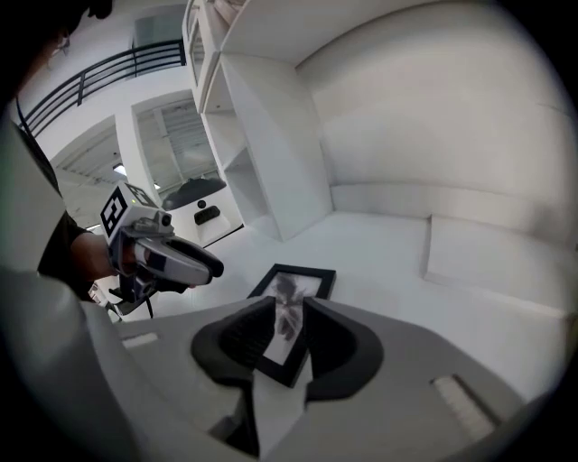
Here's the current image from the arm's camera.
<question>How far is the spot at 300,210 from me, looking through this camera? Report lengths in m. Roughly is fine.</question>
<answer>0.37 m.</answer>
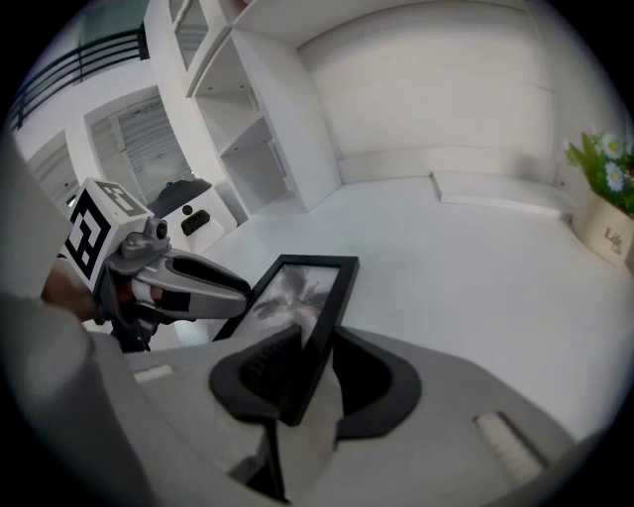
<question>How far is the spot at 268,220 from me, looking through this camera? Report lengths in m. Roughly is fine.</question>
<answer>0.43 m.</answer>
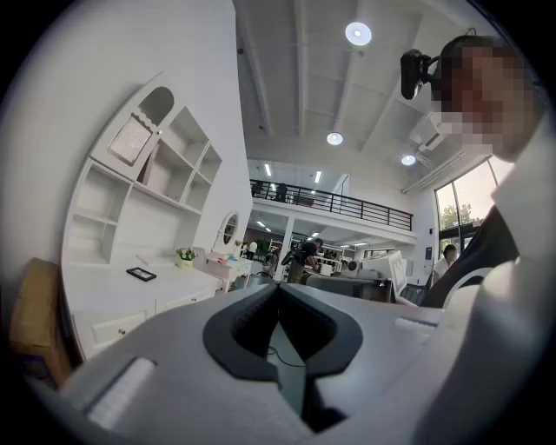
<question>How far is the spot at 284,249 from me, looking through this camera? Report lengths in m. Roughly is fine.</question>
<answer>4.92 m.</answer>
